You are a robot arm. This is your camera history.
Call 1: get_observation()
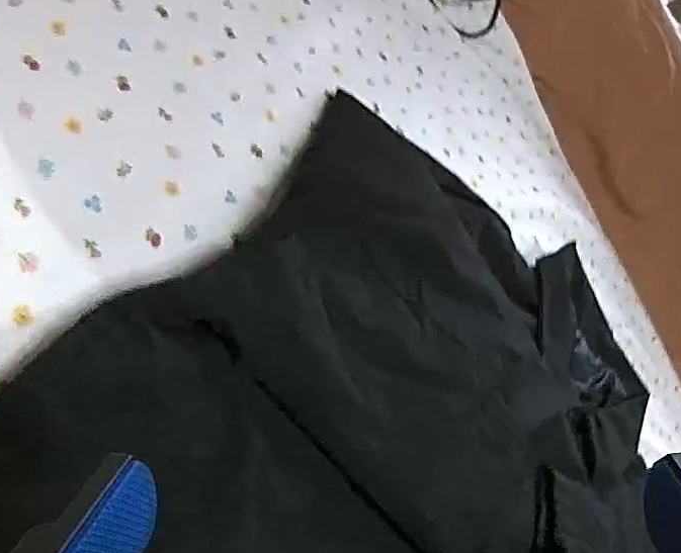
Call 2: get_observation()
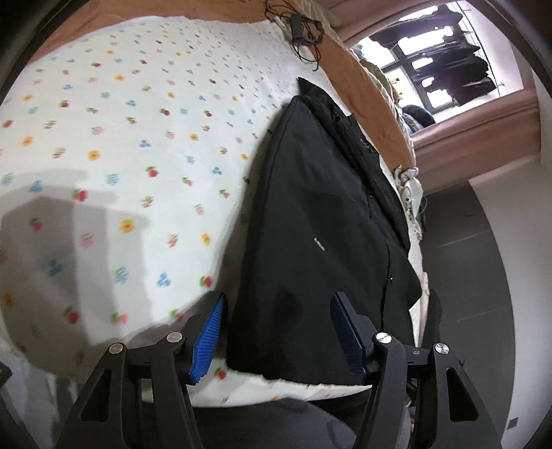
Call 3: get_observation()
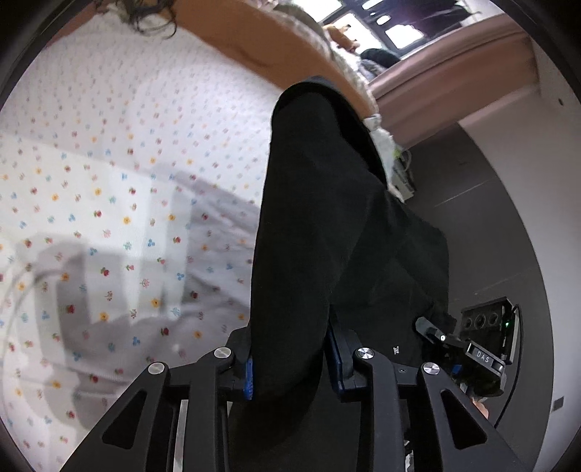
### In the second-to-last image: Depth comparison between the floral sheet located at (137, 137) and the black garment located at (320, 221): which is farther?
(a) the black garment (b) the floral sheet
a

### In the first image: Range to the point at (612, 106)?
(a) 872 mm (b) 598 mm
b

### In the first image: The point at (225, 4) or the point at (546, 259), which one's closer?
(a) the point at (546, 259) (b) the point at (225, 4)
b

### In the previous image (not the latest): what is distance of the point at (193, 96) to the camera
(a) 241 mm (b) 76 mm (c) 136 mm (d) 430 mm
c

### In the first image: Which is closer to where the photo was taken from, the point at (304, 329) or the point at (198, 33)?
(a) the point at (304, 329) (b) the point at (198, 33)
a

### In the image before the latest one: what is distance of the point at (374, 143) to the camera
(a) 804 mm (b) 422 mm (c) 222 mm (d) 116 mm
a

